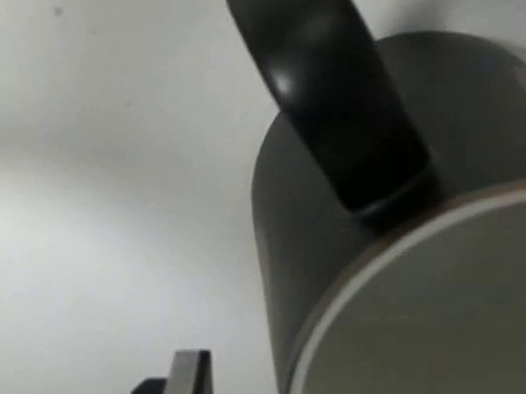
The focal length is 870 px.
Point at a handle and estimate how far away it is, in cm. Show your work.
Pixel: (301, 25)
Opposite edges: (278, 104), (376, 51)
Size in pixels = √((376 - 278)² + (104 - 51)²) = 111 px
True size ≈ 1.6 cm
Distance = focal length × true size / size in pixels = 870 × 1.6 / 111 = 12.5 cm
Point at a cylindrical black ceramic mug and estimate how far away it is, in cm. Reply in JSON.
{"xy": [493, 261], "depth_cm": 21.6}
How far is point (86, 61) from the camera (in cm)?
21.1
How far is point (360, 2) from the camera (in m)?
0.208
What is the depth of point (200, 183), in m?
0.231
